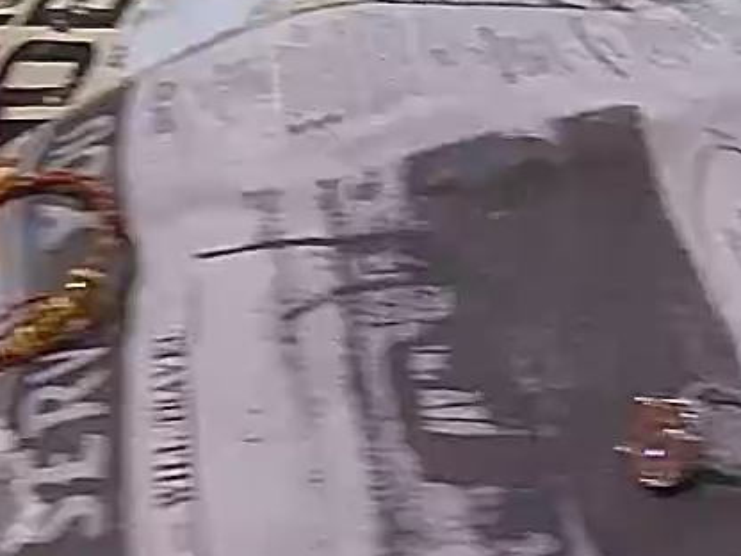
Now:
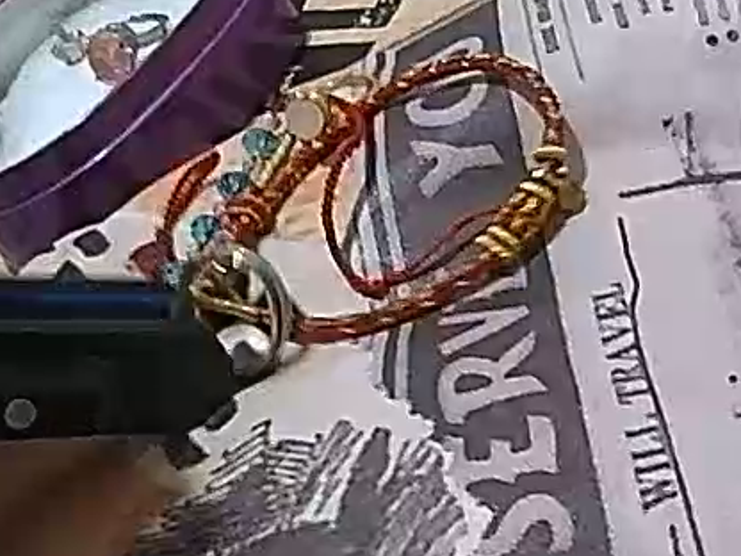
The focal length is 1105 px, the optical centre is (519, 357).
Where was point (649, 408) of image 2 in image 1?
[180, 431]
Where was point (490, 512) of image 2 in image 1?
[46, 507]
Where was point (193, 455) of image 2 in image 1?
out of view
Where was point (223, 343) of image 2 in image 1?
moved
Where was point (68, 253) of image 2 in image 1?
out of view
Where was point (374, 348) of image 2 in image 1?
out of view
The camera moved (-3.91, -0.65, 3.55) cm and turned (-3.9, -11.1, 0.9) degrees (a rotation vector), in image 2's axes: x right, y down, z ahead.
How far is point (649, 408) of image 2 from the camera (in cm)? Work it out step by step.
Same point in image 1: (180, 431)
Lens distortion: too large to triangulate
Depth by eye ≈ 15.3 cm
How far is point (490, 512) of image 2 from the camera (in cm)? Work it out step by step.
Same point in image 1: (46, 507)
Lens distortion: too large to triangulate
Depth by eye ≈ 14.3 cm
